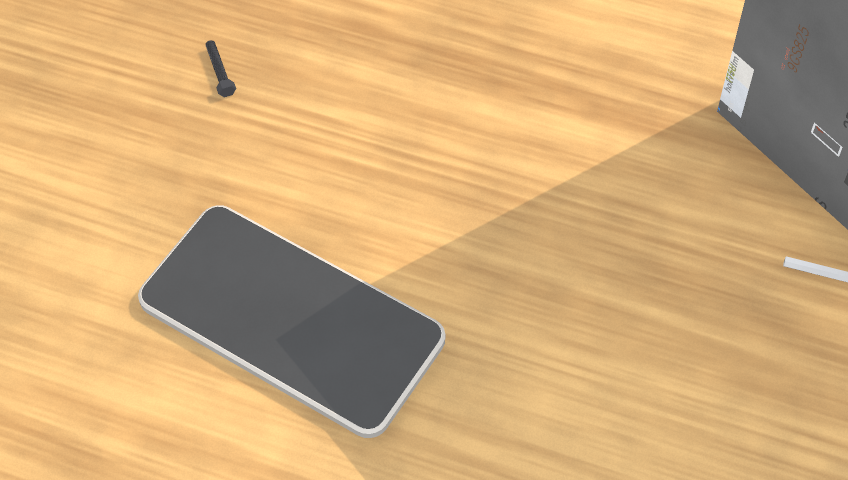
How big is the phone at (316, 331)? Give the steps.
Actual span: about 15.3 cm
Endpoints: (173, 248), (414, 388)
Apparent span = sqrt((414 - 173)^2 + (388 - 248)^2) = 279 px
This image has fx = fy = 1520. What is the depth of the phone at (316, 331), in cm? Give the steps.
Depth = focal length * actual span / apparent span = 1520 * 15.3 / 279 = 83.4 cm
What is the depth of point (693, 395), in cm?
76.9
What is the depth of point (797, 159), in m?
0.821
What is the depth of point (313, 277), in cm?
79.9
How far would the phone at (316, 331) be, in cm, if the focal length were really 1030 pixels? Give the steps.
Depth = focal length * actual span / apparent span = 1030 * 15.3 / 279 = 56.5 cm
